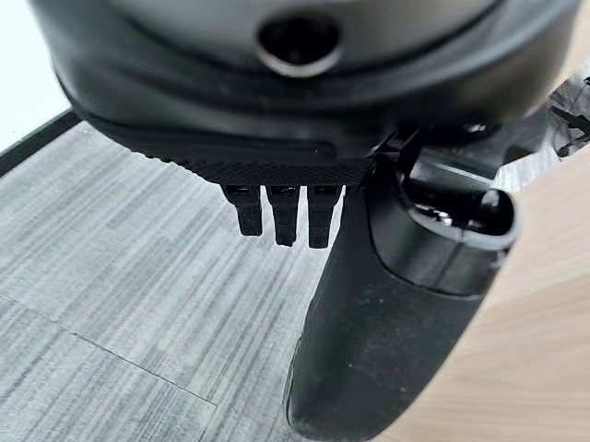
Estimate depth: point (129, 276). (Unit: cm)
From the lens, point (129, 276) is about 56.4 centimetres away.
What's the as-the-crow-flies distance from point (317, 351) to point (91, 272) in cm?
The distance separating point (317, 351) and point (91, 272) is roughly 63.4 centimetres.
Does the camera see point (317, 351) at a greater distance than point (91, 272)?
No
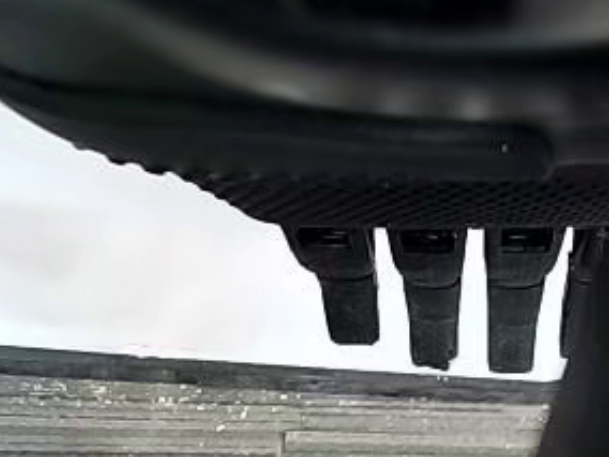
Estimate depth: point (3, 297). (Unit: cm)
From the lens, point (3, 297) is about 48.8 centimetres away.
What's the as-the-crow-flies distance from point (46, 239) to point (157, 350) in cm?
The distance separating point (46, 239) and point (157, 350) is roughly 13.9 centimetres.
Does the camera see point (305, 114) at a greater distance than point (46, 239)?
No
